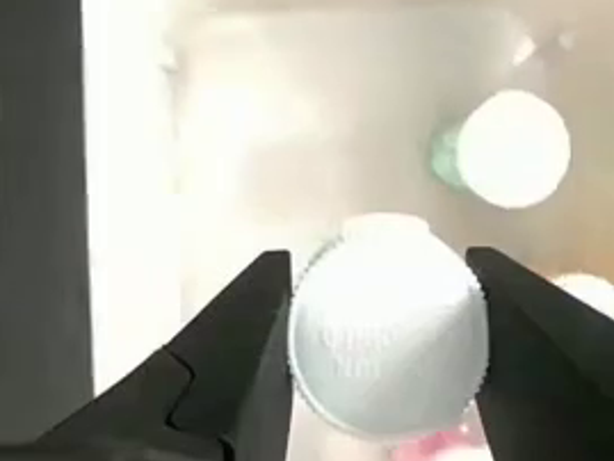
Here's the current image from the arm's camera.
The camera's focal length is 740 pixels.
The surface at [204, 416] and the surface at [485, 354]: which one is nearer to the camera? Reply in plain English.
It looks like the surface at [204, 416] is nearer.
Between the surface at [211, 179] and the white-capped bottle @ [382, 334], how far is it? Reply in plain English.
Straight line: 0.157 meters.
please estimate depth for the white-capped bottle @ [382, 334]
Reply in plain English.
The camera is 0.088 meters from the white-capped bottle @ [382, 334].
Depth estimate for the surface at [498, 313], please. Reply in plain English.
Its depth is about 0.090 meters.
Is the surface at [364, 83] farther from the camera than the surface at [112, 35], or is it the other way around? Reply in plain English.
The surface at [364, 83] lies farther out.
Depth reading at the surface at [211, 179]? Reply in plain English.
Close to 0.237 meters.
